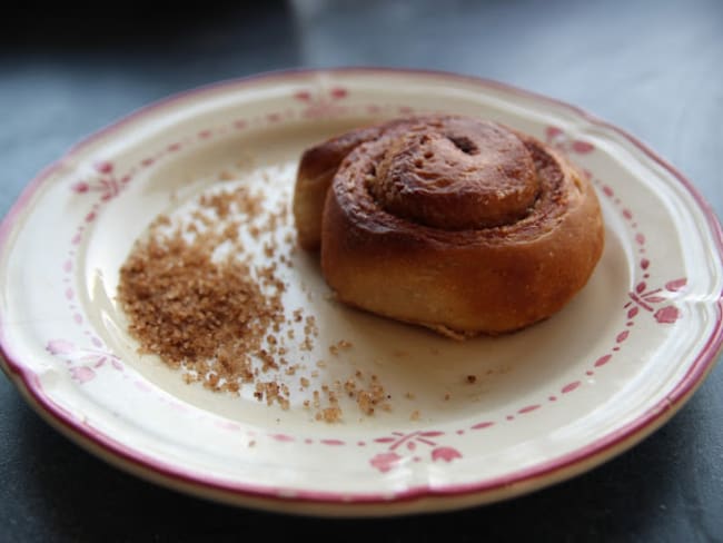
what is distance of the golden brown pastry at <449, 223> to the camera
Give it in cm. ~30.5 cm.
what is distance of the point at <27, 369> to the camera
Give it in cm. ~28.0 cm.
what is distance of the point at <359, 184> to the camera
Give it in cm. ~32.2 cm.
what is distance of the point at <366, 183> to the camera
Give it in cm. ~32.3 cm.
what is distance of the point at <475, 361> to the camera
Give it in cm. ~30.5 cm.
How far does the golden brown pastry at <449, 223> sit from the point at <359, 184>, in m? ~0.032 m.
